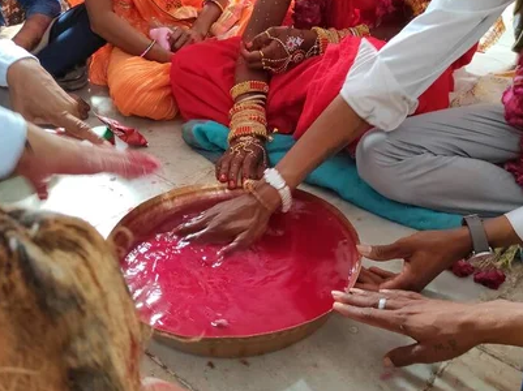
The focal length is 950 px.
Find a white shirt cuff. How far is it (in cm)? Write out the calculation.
Position in the image: (376, 91)
Opposite edges: (358, 51), (395, 128)
Size in pixels = √((395 − 358)² + (128 − 51)²) = 85 px
Physical size ≈ 15.0 cm
Depth = focal length × physical size ÷ size in pixels = 950 × 15.0 ÷ 85 = 167.6 cm
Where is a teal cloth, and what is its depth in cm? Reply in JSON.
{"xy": [339, 184], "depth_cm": 192.1}
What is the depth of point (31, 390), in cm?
90.4
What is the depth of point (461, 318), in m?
1.40
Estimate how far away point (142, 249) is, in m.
1.66
